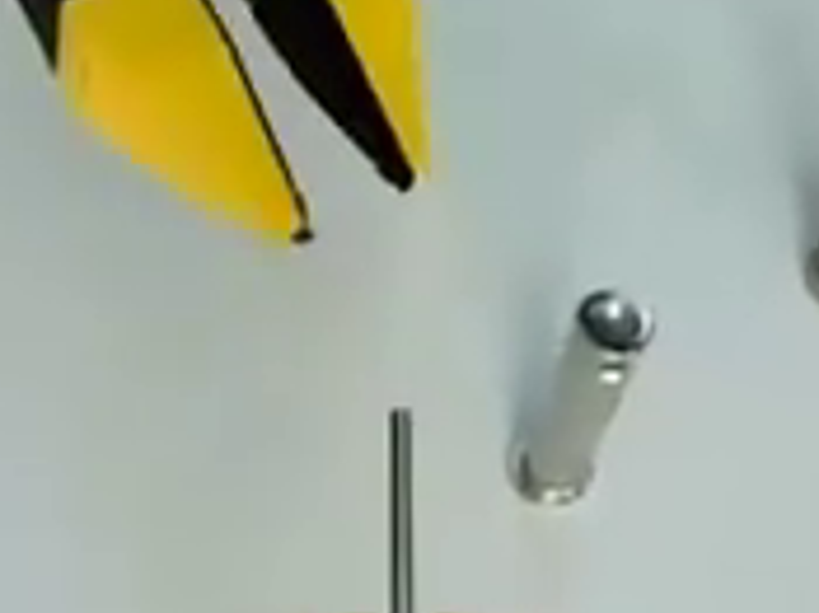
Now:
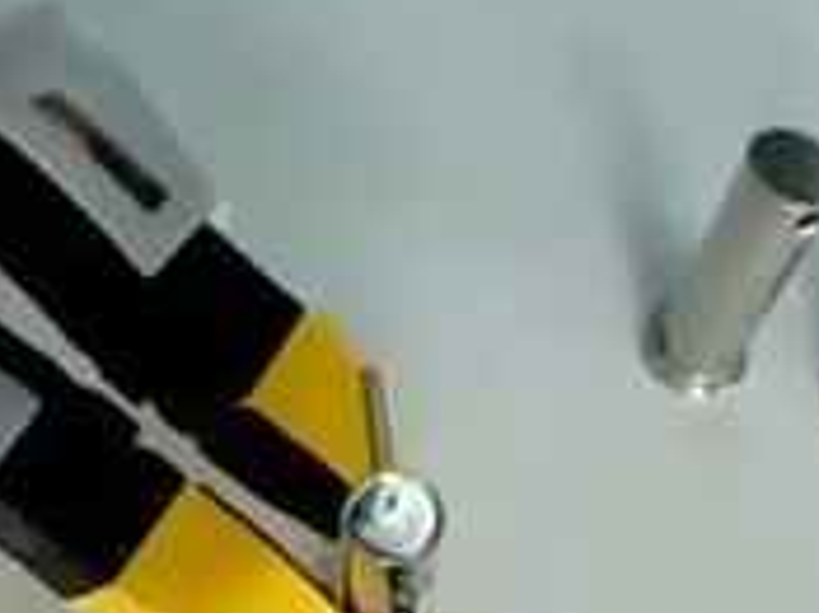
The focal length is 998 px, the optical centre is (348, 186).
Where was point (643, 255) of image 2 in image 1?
[807, 199]
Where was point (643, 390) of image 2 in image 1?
[804, 309]
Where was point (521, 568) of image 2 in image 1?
[691, 444]
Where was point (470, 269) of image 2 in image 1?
[660, 194]
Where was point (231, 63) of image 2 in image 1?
[457, 4]
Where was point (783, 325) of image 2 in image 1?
out of view
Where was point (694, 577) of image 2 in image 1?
out of view
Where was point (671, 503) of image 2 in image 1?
[818, 405]
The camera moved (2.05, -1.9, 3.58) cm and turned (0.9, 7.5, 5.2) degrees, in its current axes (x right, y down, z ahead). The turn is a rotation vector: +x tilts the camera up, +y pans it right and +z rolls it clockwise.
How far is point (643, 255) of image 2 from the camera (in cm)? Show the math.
Same point in image 1: (807, 199)
Lens distortion: too large to triangulate
Depth by eye ~ 23.4 cm
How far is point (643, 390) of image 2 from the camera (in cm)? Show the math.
Same point in image 1: (804, 309)
Lens distortion: too large to triangulate
Depth by eye ~ 20.9 cm
